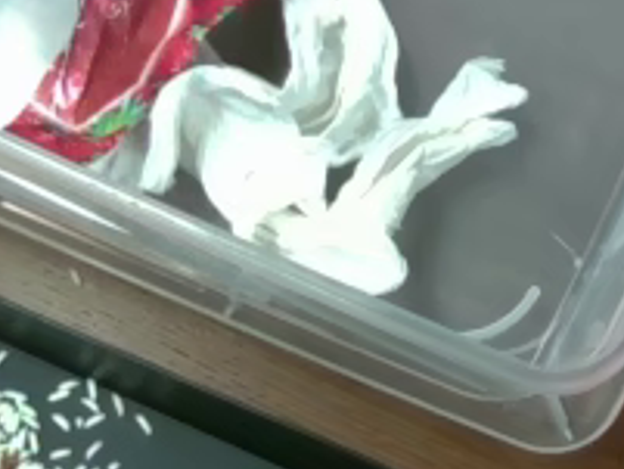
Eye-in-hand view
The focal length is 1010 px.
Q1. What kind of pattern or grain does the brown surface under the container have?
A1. Wood grain

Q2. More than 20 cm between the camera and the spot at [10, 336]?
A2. yes

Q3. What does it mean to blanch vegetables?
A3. Boil briefly, then cool in ice water

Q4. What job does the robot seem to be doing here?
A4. It may be sorting or clearing up discarded items using a clear plastic container.

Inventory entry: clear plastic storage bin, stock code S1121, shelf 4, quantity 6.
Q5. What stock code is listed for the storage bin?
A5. The stock code listed is S1121.

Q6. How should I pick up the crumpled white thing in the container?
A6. Pinch a raised fold and lift gently

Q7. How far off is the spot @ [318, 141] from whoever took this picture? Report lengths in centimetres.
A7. 28.5

